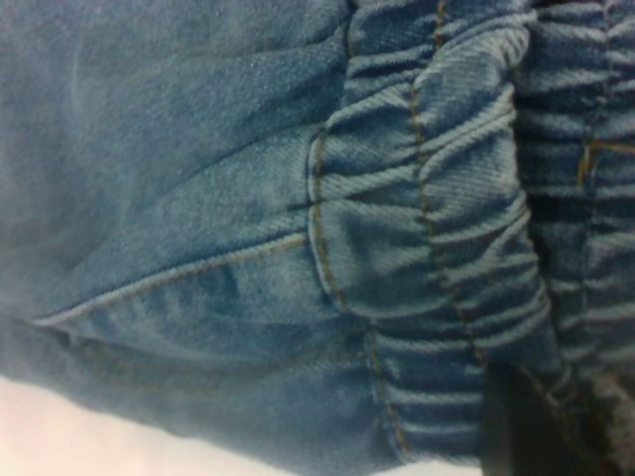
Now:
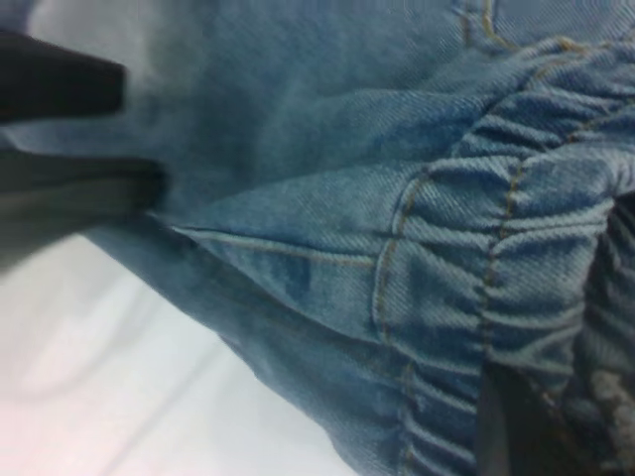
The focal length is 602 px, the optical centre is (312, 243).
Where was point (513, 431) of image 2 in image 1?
on the gripper
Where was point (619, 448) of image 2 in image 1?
on the gripper
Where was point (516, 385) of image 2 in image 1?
on the gripper
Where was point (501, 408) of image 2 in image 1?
on the gripper
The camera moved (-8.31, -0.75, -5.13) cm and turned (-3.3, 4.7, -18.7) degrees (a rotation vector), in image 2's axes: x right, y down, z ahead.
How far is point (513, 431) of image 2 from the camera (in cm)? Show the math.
In image 1: it moves with the camera, so can't triangulate
Estimated depth ~ 9.6 cm
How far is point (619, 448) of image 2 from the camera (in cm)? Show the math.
In image 1: it moves with the camera, so can't triangulate
Estimated depth ~ 11.0 cm
